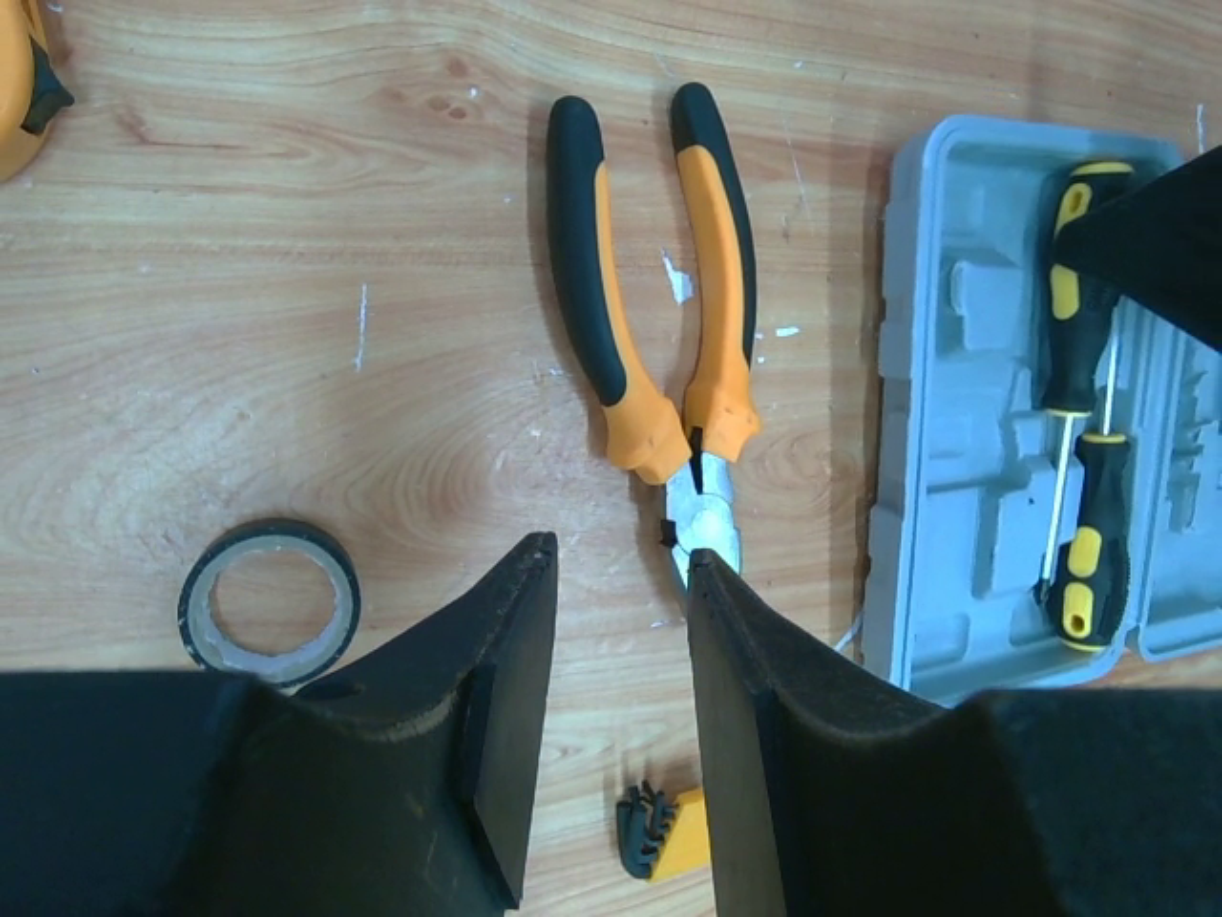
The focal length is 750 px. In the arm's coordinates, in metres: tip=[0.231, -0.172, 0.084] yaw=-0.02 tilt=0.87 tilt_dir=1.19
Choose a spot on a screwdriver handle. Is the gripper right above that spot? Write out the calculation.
Screwdriver handle: at (1089, 597)
Spot straight below the gripper: (524, 508)
Offset right in the image ≈ 0.214 m
Offset up in the image ≈ -0.037 m
Image right, in the arm's axes = (cos(yaw), sin(yaw)) = (cos(-0.02), sin(-0.02)) = (1.000, -0.020)
Image up, in the arm's axes = (-sin(yaw), cos(yaw)) = (0.020, 1.000)
Move = offset right × image right + offset up × image up = 0.214 × (1.000, -0.020) + (-0.037) × (0.020, 1.000) = (0.213, -0.041) m
New position = tip + move = (0.231, -0.172) + (0.213, -0.041) = (0.444, -0.213) m
Length of the move = √(0.213² + (-0.041)²) = 0.217 m
Lined up (within 0.02 m)? 0.217 ≥ 0.02, so no
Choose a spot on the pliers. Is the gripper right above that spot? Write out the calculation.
Pliers: at (684, 457)
Spot straight below the gripper: (524, 508)
Offset right in the image ≈ 0.042 m
Offset up in the image ≈ 0.016 m
Image right, in the arm's axes = (cos(yaw), sin(yaw)) = (cos(-0.02), sin(-0.02)) = (1.000, -0.020)
Image up, in the arm's axes = (-sin(yaw), cos(yaw)) = (0.020, 1.000)
Move = offset right × image right + offset up × image up = 0.042 × (1.000, -0.020) + 0.016 × (0.020, 1.000) = (0.042, 0.015) m
New position = tip + move = (0.231, -0.172) + (0.042, 0.015) = (0.273, -0.157) m
Length of the move = √(0.042² + 0.015²) = 0.045 m
Lined up (within 0.02 m)? 0.045 ≥ 0.02, so no
